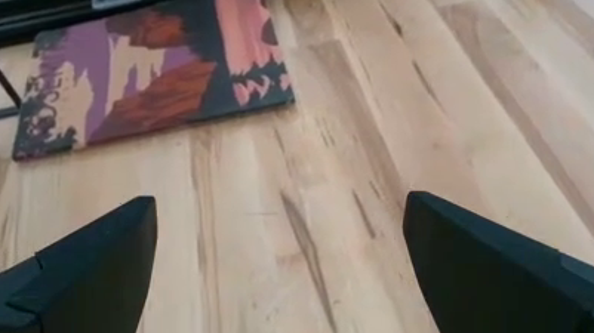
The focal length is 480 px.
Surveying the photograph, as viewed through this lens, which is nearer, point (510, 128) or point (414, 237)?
point (414, 237)

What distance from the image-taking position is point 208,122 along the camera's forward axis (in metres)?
0.355

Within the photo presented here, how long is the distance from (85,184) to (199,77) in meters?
0.119

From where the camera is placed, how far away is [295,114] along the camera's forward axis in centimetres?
35.6

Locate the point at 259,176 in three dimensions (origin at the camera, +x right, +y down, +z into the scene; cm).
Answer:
(-2.6, 0.7, 32.4)

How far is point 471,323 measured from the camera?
0.292ft

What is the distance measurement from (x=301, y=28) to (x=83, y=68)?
0.630ft

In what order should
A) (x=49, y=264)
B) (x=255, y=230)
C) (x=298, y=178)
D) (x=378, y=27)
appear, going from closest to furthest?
1. (x=49, y=264)
2. (x=255, y=230)
3. (x=298, y=178)
4. (x=378, y=27)

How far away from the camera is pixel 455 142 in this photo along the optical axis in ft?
1.089

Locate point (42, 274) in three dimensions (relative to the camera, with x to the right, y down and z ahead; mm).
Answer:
(-36, 15, 66)

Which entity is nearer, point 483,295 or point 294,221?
point 483,295

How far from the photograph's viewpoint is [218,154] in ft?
1.106

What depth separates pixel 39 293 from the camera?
0.198 feet

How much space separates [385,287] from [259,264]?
0.235 ft

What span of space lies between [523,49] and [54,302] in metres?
0.397

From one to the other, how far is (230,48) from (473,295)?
33.3cm

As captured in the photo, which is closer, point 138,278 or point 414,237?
point 138,278

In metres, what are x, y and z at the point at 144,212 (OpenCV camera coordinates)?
(-0.030, 0.009, 0.092)

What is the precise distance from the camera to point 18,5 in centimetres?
45.2

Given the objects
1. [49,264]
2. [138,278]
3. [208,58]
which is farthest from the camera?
[208,58]

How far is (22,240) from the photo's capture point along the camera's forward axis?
30.2cm

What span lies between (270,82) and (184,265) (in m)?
0.152

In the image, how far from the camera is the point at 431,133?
338 mm
